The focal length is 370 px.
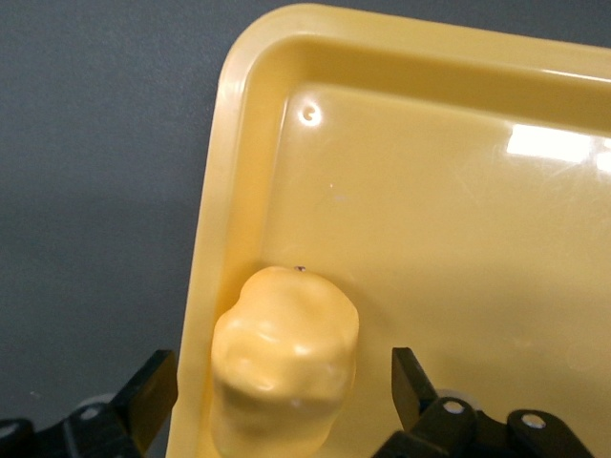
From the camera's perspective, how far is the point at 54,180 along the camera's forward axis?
0.205 m

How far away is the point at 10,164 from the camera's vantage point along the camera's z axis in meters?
0.206

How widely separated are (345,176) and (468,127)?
0.064m

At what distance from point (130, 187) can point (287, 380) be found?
0.437 ft

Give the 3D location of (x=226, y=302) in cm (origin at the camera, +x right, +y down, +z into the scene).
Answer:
(-4.0, 3.4, 17.9)

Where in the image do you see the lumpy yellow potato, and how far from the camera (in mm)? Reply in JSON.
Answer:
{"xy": [284, 359], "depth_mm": 149}

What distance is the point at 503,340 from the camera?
0.189 meters

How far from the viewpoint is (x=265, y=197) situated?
7.41 inches

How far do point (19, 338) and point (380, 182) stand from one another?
9.07 inches

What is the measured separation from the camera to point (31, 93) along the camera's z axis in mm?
200

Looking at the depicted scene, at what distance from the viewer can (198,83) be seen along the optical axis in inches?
7.46

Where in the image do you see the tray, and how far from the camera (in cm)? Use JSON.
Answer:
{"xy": [430, 239], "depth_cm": 18.6}

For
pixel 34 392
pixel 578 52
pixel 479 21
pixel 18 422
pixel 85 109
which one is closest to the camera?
pixel 18 422

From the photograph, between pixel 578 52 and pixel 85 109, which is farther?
pixel 85 109

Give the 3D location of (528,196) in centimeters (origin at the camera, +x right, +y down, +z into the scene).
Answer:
(10.7, -1.8, 17.9)

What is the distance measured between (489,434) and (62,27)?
260 mm

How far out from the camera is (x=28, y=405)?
0.743 ft

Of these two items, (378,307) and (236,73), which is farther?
(378,307)

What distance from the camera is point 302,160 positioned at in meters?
0.186
